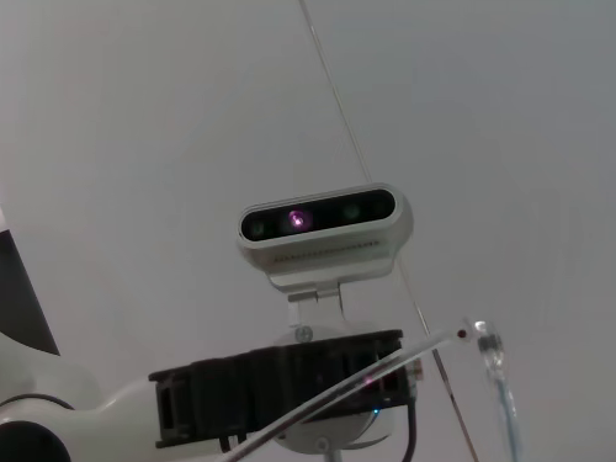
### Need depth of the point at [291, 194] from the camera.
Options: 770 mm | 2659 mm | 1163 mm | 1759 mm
770 mm

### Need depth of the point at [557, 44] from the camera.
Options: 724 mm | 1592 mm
724 mm

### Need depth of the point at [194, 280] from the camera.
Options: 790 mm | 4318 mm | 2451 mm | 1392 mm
790 mm

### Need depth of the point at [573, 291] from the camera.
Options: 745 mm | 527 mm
745 mm

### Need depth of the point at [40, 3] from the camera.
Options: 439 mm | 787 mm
787 mm

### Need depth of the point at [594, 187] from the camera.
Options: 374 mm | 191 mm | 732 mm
732 mm

